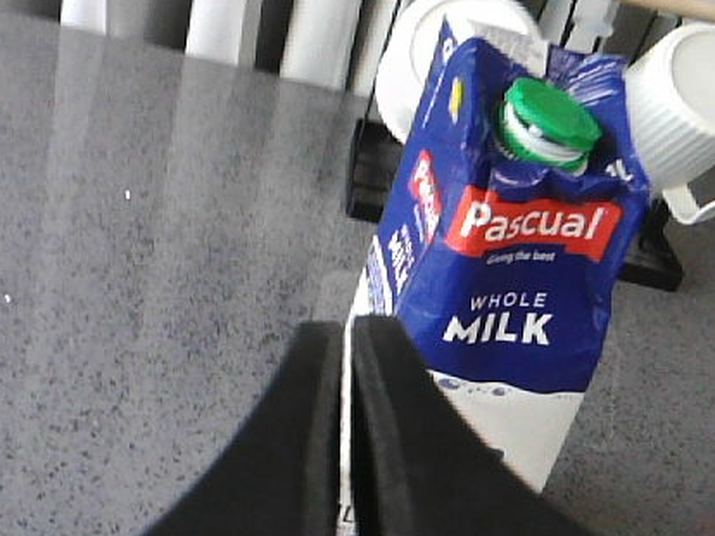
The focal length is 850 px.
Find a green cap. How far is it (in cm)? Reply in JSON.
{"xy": [546, 121], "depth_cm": 24.2}
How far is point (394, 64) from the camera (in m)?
0.480
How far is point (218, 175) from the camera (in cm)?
55.8
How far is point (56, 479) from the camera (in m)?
0.329
